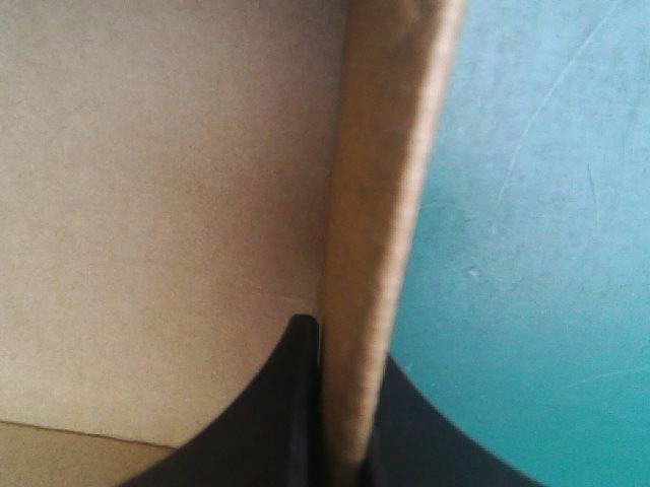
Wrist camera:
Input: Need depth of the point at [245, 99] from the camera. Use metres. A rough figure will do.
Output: 0.15 metres
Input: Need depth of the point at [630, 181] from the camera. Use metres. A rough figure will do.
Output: 0.16 metres
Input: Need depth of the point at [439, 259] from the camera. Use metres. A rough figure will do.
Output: 0.17 metres
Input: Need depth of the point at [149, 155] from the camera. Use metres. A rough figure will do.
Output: 0.16 metres
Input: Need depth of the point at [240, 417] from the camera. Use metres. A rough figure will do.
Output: 0.08 metres
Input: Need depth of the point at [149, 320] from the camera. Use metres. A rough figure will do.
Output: 0.18 metres
